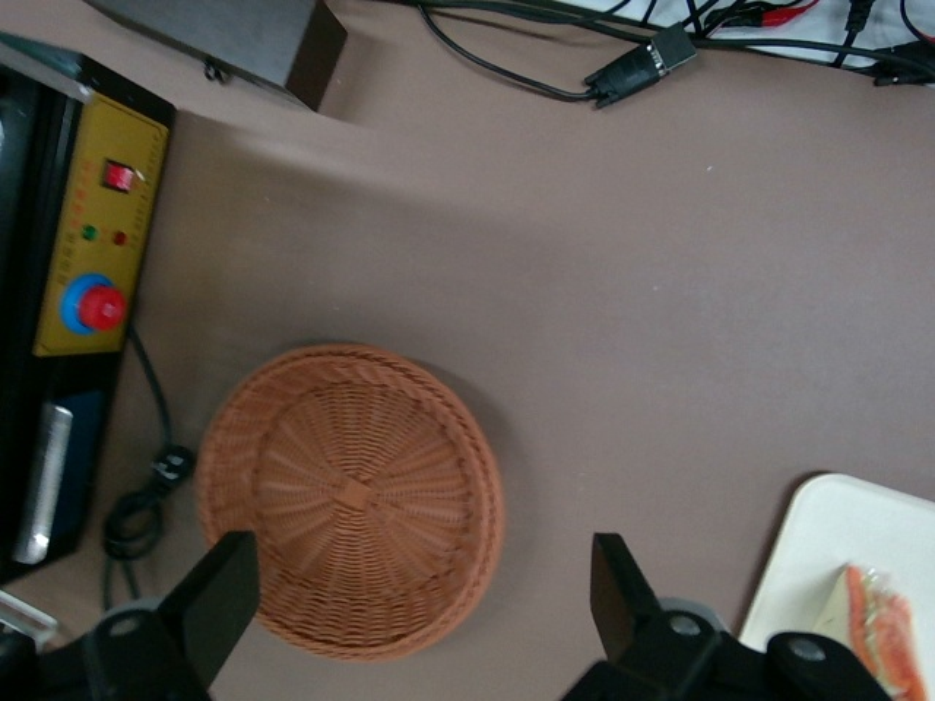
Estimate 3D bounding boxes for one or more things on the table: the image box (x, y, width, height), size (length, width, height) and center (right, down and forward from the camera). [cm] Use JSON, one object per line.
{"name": "black cable connector", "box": [584, 25, 113, 83], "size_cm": [8.9, 3.4, 1.9], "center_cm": [14.9, -24.1, 49.0]}

